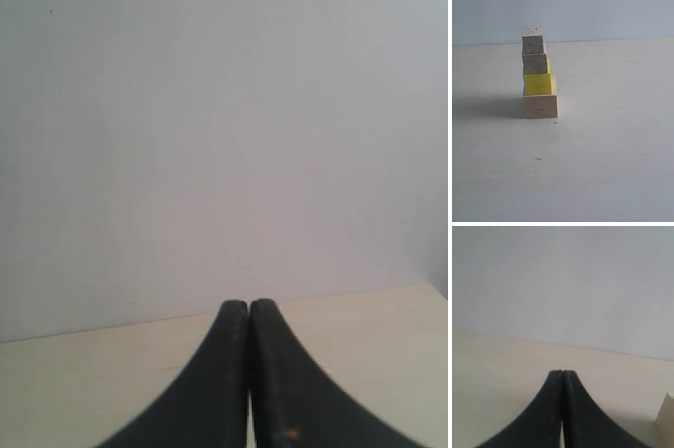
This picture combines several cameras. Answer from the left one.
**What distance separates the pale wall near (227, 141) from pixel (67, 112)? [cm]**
approx 24.6 cm

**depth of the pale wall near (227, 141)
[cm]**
Roughly 73.3 cm from the viewpoint.

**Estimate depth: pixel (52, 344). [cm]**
Maybe 82.9 cm.

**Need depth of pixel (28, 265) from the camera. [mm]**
About 804 mm.

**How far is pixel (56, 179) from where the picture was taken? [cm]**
Estimated at 74.8 cm.

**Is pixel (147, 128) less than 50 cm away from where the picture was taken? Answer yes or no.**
no

